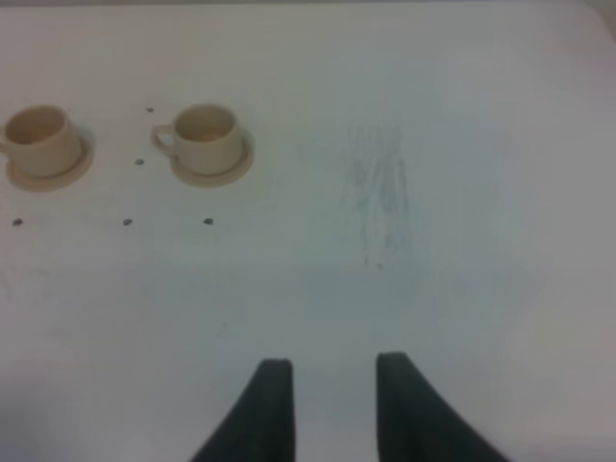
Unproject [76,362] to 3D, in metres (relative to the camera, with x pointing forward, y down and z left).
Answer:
(0.397, 0.086, 0.155)

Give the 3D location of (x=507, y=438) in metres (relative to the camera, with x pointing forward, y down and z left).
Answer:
(0.350, 0.121, -0.121)

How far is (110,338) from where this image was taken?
0.41 m

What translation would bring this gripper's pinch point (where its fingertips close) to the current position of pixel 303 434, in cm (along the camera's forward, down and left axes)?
(23.6, 9.1, 0.6)

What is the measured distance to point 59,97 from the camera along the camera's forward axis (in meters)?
0.59

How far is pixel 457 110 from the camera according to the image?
556mm

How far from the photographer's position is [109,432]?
0.351 feet

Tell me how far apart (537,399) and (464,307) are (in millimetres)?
77

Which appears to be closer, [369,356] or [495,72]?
[369,356]

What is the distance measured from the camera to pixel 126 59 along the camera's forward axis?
0.63 meters

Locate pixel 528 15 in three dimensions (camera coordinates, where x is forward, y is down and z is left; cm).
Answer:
(66.0, -24.7, -25.1)

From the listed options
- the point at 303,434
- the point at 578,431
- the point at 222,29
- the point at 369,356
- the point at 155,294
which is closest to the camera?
the point at 578,431

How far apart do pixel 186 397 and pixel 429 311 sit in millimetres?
176

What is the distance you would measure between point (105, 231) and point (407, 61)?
13.91 inches

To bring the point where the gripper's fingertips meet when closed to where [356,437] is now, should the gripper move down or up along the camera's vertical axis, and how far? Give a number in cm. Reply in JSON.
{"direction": "down", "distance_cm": 9.2}

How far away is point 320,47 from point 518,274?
34.3 centimetres

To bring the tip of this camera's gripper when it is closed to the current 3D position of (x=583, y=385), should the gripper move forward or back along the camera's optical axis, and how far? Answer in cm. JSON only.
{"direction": "back", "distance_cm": 2.0}

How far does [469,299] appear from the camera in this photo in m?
0.42

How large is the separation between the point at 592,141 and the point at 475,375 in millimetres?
268

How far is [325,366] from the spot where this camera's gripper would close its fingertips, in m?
0.27

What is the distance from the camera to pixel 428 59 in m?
0.61

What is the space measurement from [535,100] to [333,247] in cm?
26.6

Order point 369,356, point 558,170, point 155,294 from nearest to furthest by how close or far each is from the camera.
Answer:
1. point 369,356
2. point 155,294
3. point 558,170

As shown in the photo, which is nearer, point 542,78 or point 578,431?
point 578,431

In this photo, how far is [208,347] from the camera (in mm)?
399

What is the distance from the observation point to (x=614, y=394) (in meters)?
0.09

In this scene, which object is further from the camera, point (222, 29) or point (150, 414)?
point (222, 29)
